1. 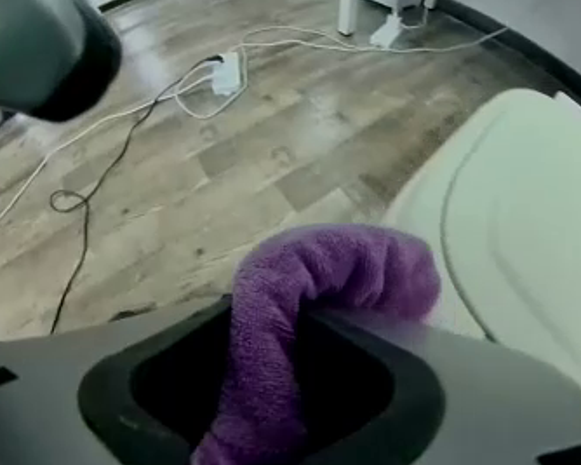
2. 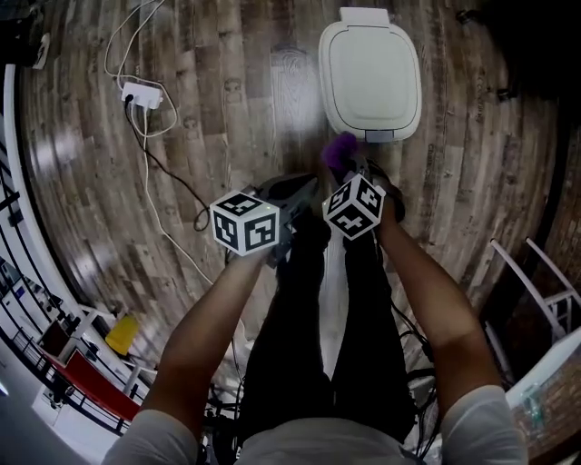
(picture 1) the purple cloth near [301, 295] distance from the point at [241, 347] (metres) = 0.03
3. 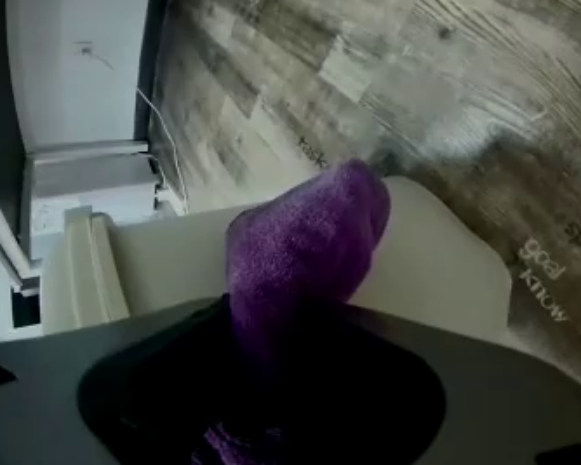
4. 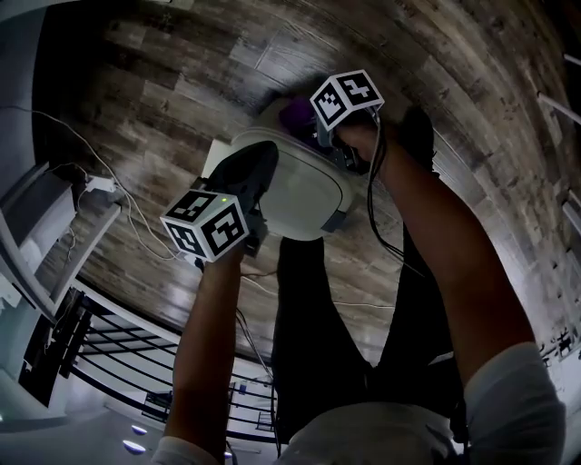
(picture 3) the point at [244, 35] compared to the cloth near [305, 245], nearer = cloth near [305, 245]
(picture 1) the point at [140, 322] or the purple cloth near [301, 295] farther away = purple cloth near [301, 295]
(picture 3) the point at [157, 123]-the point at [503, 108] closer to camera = point at [503, 108]
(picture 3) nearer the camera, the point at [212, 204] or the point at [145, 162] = point at [212, 204]
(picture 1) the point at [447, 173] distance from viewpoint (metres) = 0.15
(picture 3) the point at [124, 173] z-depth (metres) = 1.29
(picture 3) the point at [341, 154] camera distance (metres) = 0.43
